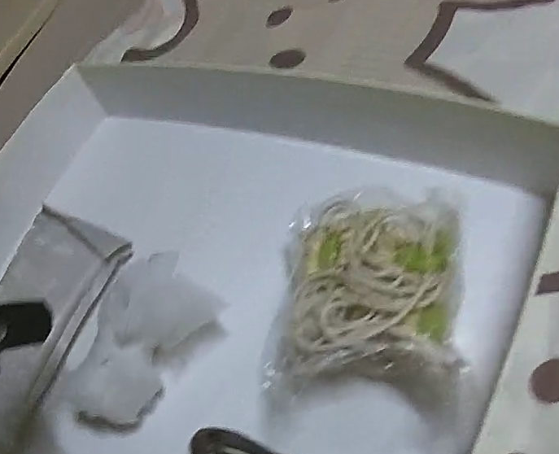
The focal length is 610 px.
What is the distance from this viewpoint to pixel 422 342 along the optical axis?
22.0 cm

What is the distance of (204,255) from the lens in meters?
0.324

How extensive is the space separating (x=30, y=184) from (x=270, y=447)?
0.815ft

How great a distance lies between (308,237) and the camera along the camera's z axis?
275 mm

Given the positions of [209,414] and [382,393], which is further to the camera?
[209,414]

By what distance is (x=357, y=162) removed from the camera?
0.332 metres

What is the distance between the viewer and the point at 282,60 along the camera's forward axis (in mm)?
409

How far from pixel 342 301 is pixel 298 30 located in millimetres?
250

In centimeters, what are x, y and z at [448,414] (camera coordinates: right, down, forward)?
(6.9, 7.6, 23.4)

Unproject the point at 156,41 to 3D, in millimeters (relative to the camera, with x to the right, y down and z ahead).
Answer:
(-98, -150, 463)

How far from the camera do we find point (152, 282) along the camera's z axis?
0.280 metres

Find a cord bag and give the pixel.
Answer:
[371,281]

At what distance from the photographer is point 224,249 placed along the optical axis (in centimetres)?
32.3

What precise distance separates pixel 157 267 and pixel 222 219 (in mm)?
64

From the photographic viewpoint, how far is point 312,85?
31.5 cm

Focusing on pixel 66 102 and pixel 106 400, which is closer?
pixel 106 400

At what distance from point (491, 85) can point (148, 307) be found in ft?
0.763

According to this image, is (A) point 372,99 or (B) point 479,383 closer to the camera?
(B) point 479,383
